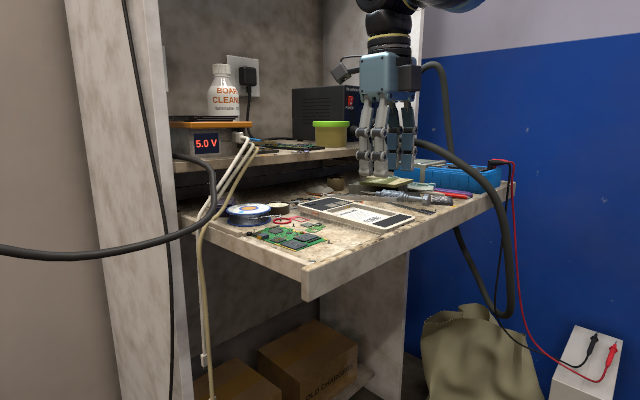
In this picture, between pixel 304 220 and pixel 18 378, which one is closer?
pixel 304 220

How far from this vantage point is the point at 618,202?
0.767 metres

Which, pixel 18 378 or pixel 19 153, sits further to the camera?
pixel 18 378

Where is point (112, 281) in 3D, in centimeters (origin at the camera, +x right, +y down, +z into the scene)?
(-36.6, 14.4, 62.6)

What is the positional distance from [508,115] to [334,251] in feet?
2.493

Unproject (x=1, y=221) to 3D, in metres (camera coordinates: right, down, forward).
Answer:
(-0.494, 0.033, 0.550)

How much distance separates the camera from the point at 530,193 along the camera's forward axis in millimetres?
881

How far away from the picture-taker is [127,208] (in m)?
0.509

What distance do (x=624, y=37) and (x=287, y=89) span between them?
723mm

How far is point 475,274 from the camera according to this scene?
30.21 inches

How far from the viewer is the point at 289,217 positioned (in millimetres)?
452

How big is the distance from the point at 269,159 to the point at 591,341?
0.809 meters

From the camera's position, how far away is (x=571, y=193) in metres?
0.823

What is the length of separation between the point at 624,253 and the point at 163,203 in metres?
0.928

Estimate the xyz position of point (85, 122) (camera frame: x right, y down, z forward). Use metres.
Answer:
(-0.386, -0.127, 0.583)

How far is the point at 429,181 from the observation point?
652 millimetres

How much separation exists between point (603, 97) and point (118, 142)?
0.933m

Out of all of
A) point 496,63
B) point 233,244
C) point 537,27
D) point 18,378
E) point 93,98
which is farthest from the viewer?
point 496,63

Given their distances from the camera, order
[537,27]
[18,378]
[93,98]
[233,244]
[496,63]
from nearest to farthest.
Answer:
[233,244], [93,98], [18,378], [537,27], [496,63]

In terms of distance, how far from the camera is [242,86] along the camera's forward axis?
78.7 cm

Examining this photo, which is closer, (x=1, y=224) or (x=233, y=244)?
(x=233, y=244)

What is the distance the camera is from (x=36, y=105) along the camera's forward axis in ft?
1.833

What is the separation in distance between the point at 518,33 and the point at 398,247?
2.467 ft
